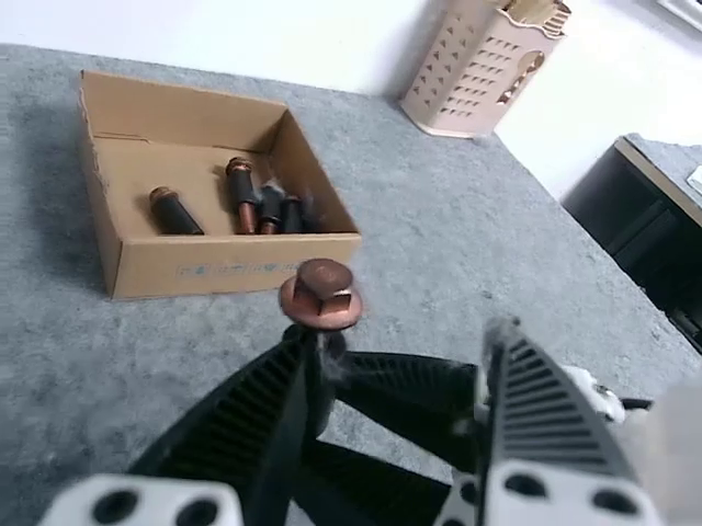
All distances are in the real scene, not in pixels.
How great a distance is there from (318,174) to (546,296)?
0.267 m

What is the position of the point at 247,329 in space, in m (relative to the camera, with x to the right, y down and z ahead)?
(-0.064, 0.041, 0.305)

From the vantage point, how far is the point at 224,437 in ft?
0.301

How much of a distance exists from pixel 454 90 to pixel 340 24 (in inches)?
6.19

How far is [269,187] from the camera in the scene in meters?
0.382

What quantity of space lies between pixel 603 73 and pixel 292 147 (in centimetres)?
72.8

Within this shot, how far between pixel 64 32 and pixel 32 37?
0.025 metres

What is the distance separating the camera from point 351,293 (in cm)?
12.2

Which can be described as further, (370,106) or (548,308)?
(370,106)

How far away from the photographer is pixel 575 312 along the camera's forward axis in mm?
495

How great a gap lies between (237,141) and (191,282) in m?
0.170

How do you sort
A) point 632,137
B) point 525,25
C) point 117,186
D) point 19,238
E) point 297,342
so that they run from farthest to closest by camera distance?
point 632,137 > point 525,25 > point 117,186 > point 19,238 > point 297,342

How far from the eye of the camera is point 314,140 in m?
0.500

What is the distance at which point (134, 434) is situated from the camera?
0.236 m

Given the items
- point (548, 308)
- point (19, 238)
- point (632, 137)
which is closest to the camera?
point (19, 238)

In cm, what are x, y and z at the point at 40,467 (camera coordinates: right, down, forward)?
(-13.3, 8.7, 21.0)

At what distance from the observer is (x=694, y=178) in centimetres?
117.4

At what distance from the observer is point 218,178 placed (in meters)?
0.391

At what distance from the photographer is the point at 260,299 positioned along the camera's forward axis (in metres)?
0.325

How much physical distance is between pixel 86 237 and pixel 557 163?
99.1 cm

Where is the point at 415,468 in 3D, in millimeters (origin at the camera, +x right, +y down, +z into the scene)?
(37, 122, 293)

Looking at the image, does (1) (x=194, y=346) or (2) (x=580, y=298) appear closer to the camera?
(1) (x=194, y=346)
